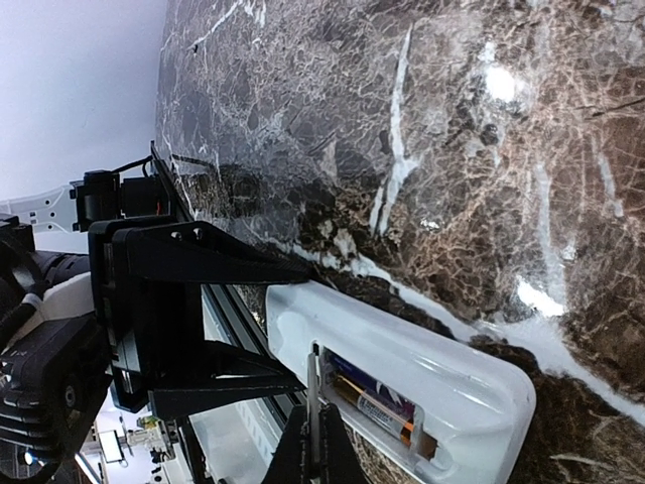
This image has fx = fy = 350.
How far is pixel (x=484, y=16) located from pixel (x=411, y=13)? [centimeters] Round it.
3
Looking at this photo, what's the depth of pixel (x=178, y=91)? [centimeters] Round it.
39
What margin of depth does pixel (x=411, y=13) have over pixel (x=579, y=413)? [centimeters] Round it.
3
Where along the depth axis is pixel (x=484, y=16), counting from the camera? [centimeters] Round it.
7
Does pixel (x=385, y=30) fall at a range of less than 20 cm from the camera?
Yes.
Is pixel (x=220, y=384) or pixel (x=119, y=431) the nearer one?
pixel (x=220, y=384)
